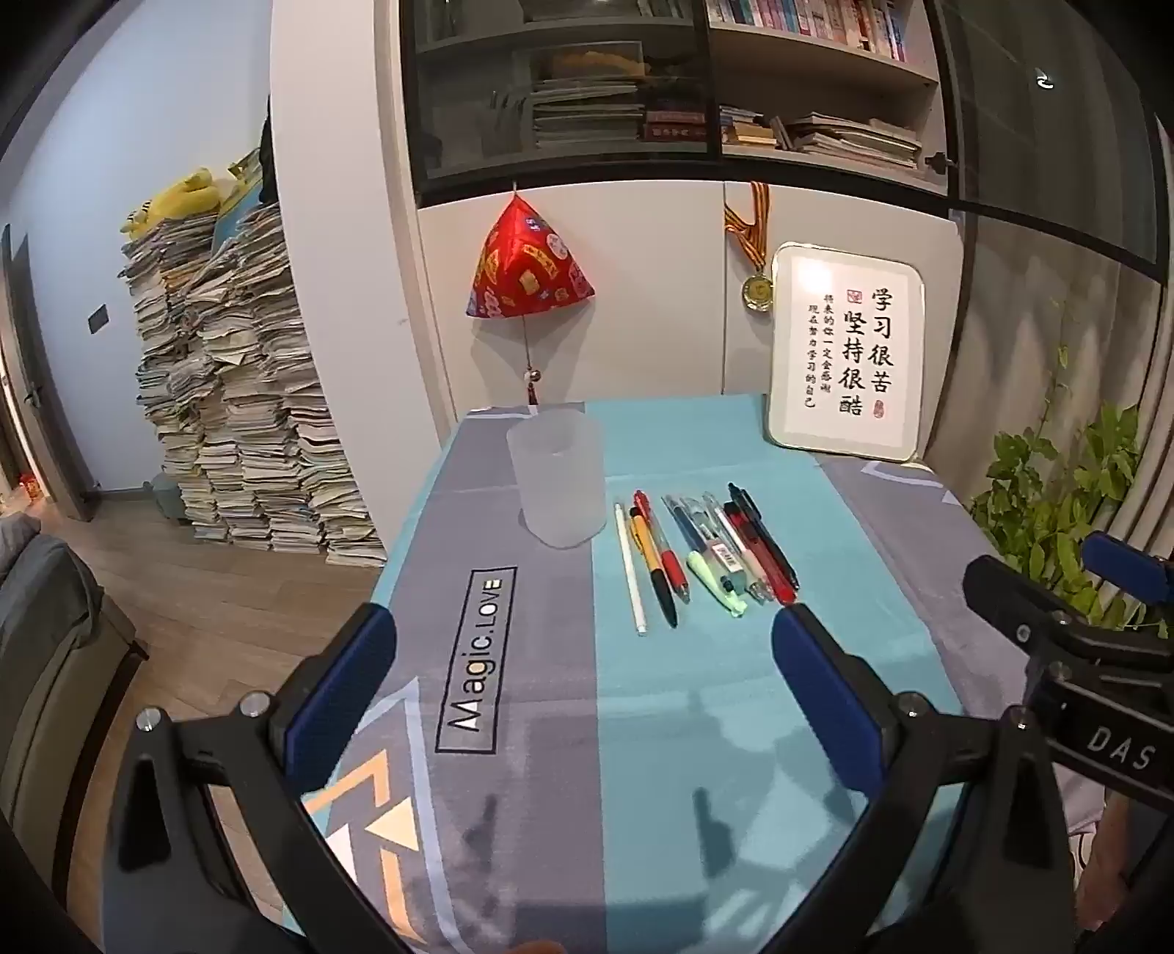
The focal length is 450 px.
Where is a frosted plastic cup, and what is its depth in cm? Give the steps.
Location: (572, 505)
Endpoints: (548, 410), (577, 544)
Size in the image = sqrt((577 - 548)^2 + (544 - 410)^2) = 137 px
Physical size ≈ 11.7 cm
Distance = focal length * physical size / size in the image = 450 * 11.7 / 137 = 38.4 cm
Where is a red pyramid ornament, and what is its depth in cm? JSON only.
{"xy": [527, 273], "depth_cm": 57.9}
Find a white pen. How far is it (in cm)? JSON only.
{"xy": [621, 518], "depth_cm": 40.5}
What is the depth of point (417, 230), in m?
0.66
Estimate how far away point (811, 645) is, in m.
0.09
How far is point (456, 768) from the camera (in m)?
0.22
